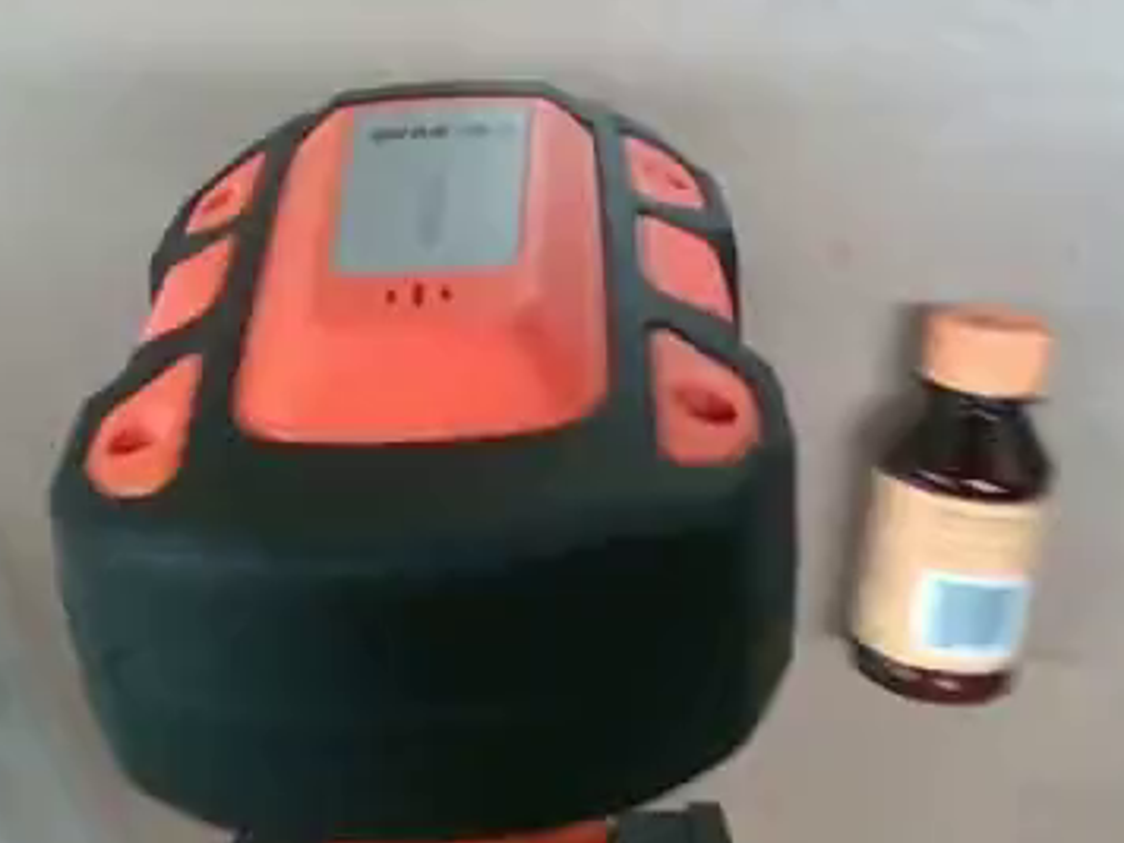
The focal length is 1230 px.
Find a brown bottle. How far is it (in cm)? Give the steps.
Pixel: (951, 522)
Edges: (924, 698), (989, 309)
Size in the image = √((989 − 924)² + (698 − 309)²) = 394 px
Physical size ≈ 10.0 cm
Distance from the camera = focal length × physical size / size in the image = 1230 × 10.0 / 394 = 31.2 cm
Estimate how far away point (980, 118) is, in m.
0.303
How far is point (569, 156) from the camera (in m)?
0.115
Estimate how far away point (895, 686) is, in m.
0.318
